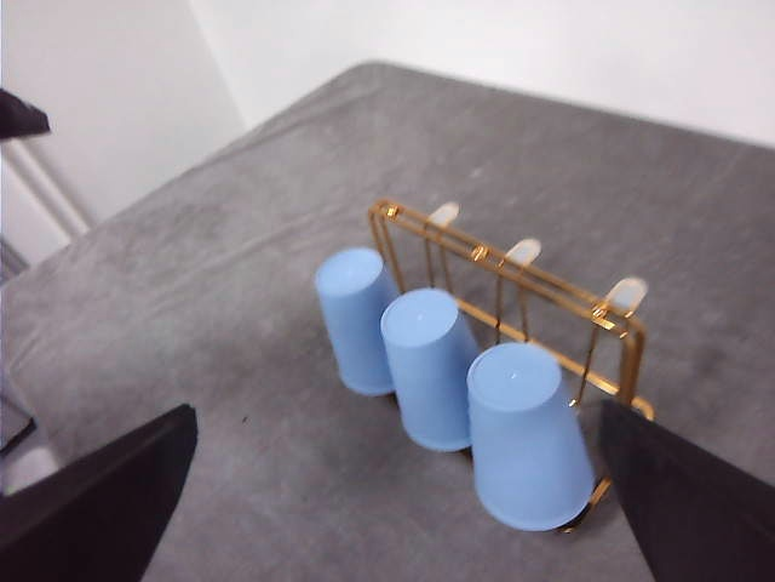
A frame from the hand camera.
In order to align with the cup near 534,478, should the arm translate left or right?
right
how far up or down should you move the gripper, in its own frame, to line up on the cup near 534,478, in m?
down 0.159 metres
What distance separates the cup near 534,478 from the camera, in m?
0.337 metres
